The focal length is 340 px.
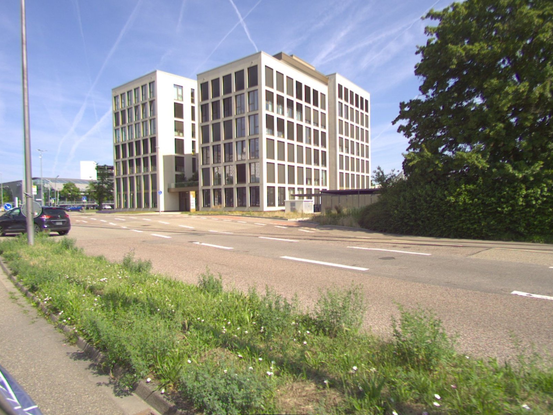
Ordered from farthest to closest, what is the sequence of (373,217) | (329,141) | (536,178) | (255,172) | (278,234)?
(329,141), (255,172), (373,217), (278,234), (536,178)

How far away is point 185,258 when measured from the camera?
996 cm

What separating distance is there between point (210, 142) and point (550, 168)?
49.5 meters

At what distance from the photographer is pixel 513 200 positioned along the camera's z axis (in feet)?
47.7

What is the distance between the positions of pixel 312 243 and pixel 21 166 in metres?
10.7

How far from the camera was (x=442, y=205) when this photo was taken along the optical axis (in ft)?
54.3

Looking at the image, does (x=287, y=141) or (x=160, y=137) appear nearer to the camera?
(x=287, y=141)

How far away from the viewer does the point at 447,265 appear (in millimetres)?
8538

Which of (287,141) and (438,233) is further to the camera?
(287,141)

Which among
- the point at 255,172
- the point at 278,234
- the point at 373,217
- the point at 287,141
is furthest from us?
the point at 287,141

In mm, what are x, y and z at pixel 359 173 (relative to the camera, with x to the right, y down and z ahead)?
(18901, -7450, 78153)

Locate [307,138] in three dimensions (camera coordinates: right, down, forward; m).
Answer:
(5.47, -11.96, 61.29)

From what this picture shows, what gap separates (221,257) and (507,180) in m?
12.9

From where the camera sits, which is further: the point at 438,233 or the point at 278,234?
the point at 278,234

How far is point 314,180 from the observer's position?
207 ft

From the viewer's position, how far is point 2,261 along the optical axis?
29.2 ft

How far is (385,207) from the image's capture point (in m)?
20.6

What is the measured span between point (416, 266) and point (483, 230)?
362 inches

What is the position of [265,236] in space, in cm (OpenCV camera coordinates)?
(-59, 145, 1793)

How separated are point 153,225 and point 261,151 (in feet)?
81.4

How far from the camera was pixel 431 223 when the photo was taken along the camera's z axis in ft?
56.5

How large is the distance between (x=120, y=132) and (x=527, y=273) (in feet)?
261

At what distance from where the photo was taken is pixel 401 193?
1908cm
